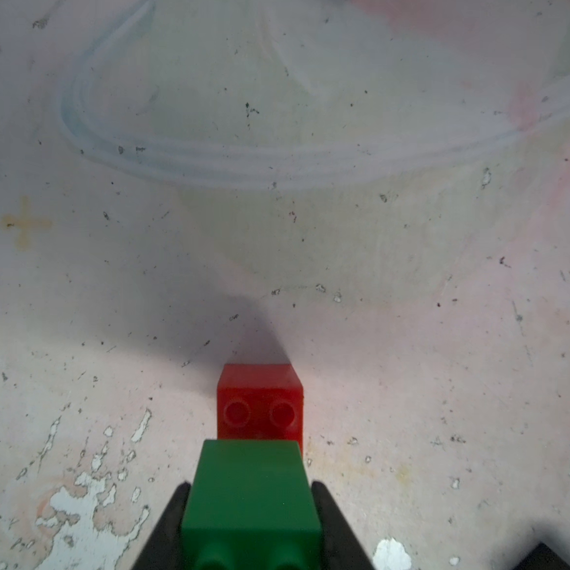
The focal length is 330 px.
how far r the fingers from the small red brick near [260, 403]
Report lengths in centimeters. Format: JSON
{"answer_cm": 2.6}
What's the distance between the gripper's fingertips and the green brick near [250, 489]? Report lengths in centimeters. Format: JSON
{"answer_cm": 1.7}
